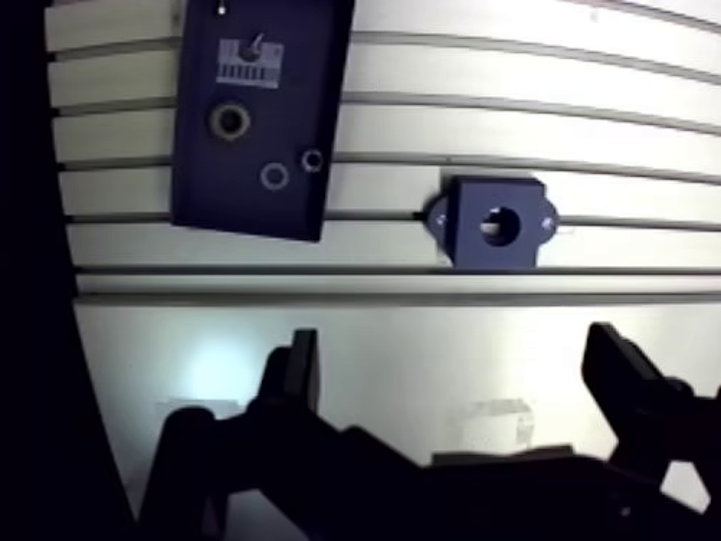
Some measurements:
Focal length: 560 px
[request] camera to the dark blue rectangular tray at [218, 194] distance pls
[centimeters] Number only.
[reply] 44.8
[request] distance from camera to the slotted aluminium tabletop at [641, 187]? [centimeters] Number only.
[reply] 46.4
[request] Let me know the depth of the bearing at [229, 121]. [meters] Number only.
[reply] 0.422
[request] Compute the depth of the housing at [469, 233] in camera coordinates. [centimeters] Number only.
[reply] 45.1
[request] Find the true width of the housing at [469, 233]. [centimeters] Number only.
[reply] 8.1
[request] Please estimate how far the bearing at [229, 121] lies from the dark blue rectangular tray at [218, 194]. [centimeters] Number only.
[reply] 6.3
